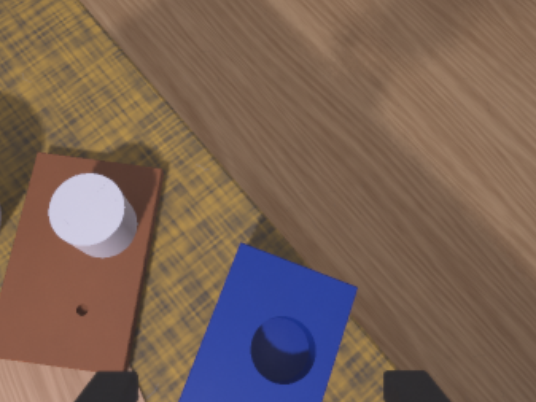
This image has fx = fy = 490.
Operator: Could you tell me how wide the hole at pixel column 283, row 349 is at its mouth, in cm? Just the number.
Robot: 2
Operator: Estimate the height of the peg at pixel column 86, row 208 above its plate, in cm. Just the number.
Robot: 3
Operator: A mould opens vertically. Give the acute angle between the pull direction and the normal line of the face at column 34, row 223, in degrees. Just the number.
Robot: 0
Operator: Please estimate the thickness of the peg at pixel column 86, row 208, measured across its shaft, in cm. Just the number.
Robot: 3
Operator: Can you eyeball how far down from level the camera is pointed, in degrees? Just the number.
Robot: 74
